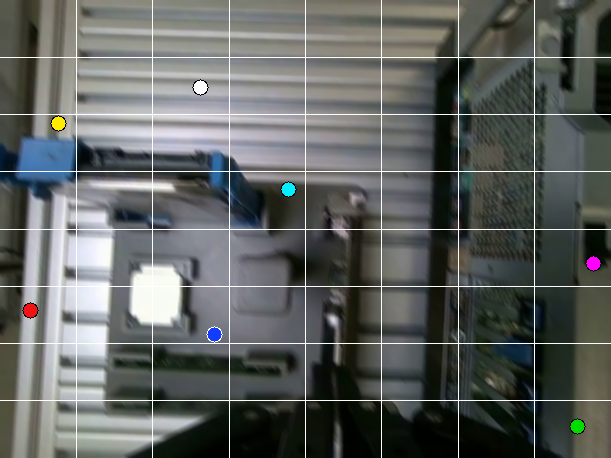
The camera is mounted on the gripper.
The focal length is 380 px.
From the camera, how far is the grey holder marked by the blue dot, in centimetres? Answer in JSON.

{"value_cm": 32.3}

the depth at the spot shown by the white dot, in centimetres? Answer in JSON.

{"value_cm": 34.4}

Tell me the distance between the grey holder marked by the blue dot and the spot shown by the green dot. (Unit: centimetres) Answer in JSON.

{"value_cm": 25.4}

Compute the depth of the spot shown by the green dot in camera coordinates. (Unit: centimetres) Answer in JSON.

{"value_cm": 16.1}

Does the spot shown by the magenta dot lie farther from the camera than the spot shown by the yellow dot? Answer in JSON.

{"value": false}

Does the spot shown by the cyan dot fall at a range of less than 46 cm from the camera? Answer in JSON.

{"value": true}

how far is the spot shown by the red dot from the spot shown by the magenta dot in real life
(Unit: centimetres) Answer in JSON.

{"value_cm": 41.3}

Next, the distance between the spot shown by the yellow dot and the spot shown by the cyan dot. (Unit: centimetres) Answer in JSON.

{"value_cm": 22.1}

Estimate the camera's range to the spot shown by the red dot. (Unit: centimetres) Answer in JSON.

{"value_cm": 33.2}

